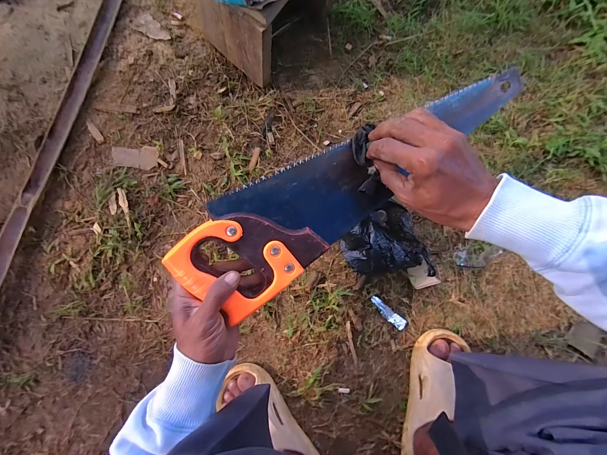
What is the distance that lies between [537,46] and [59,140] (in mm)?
1048

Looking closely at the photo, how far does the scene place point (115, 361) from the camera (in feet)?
1.645

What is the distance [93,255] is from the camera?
524 millimetres

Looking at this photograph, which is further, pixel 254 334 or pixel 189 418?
pixel 254 334

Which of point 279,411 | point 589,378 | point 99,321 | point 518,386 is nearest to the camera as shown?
point 589,378

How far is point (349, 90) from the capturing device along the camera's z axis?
0.593 metres

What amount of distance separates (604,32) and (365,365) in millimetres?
910

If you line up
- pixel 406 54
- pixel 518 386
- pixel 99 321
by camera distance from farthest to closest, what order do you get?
pixel 406 54
pixel 99 321
pixel 518 386

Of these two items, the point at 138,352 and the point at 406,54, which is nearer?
the point at 138,352

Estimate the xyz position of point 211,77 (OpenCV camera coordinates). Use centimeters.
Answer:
(-20.7, -33.6, 58.4)

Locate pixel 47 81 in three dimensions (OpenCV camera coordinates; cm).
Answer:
(-53.3, -30.3, 54.1)

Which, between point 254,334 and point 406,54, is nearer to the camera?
point 254,334

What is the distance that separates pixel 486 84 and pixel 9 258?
2.816ft

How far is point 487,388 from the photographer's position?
35.8 centimetres

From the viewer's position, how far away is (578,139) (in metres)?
0.550

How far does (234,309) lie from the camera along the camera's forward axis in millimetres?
296

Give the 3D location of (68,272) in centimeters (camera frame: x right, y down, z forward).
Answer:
(-46.9, 9.0, 52.0)

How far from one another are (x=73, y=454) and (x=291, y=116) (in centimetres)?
78.1

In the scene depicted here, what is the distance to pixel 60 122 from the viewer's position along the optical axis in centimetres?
52.7

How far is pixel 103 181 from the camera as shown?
533mm

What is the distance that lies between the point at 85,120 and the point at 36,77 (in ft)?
0.437

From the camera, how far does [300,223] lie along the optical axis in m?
0.310

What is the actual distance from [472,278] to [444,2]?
0.618 metres
